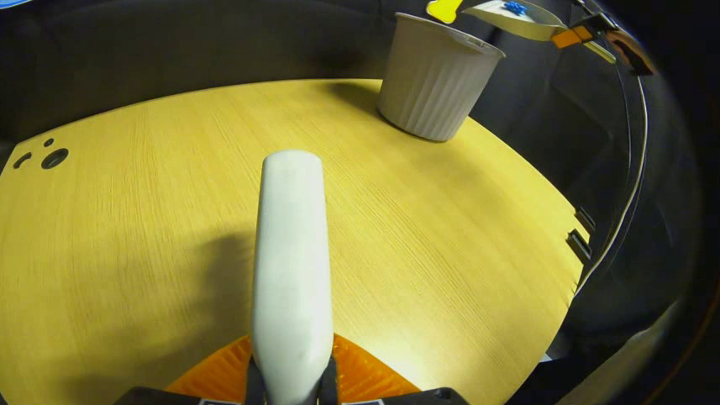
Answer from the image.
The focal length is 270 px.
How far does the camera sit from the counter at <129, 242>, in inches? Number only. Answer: 7
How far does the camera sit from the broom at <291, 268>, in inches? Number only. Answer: 4
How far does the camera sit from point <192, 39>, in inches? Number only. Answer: 11
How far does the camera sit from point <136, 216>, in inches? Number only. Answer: 8
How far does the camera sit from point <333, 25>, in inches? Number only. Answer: 17
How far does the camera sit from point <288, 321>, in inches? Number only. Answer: 4
